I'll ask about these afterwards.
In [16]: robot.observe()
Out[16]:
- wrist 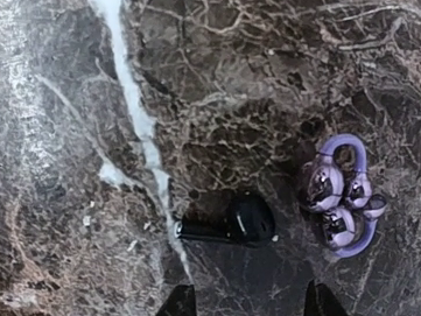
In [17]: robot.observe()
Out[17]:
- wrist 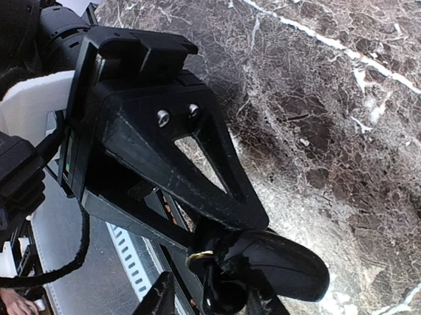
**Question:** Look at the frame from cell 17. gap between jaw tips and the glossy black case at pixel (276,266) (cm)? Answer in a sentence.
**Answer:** Measured at the fingertips, my distance to the glossy black case at pixel (276,266) is 2.9 cm.

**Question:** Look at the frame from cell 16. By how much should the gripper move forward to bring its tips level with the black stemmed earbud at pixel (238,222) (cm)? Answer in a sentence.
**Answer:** The forward distance from the fingertips along the tool axis to the black stemmed earbud at pixel (238,222) is 2.9 cm.

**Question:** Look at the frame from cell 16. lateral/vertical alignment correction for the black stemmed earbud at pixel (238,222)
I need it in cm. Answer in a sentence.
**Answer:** Getting the TCP in line with the black stemmed earbud at pixel (238,222) takes 0.4 cm left and 0.3 cm up.

